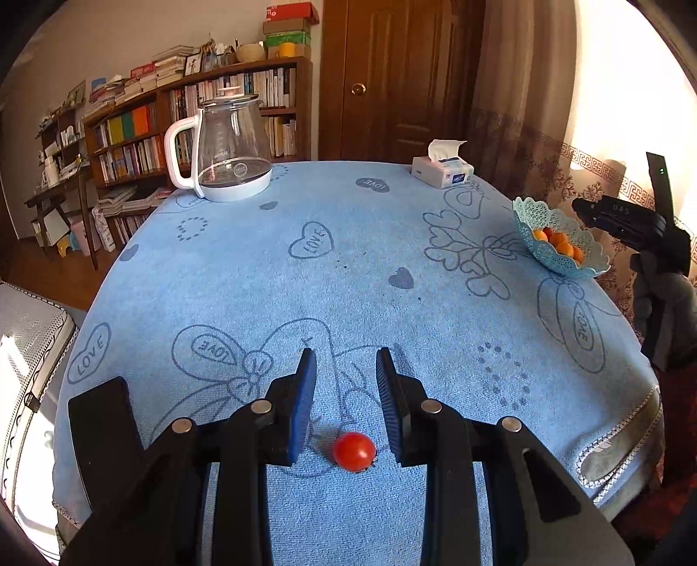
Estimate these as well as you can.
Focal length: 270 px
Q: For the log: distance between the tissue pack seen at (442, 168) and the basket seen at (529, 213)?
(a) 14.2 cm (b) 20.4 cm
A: (b) 20.4 cm
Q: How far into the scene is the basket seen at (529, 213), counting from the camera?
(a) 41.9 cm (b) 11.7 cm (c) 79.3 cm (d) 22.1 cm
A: (a) 41.9 cm
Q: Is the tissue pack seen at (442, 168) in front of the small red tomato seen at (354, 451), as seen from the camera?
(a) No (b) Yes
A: (a) No
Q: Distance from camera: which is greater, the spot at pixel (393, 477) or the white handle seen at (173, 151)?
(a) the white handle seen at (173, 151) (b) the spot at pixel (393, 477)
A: (a) the white handle seen at (173, 151)
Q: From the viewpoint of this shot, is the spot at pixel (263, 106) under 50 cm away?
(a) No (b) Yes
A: (a) No
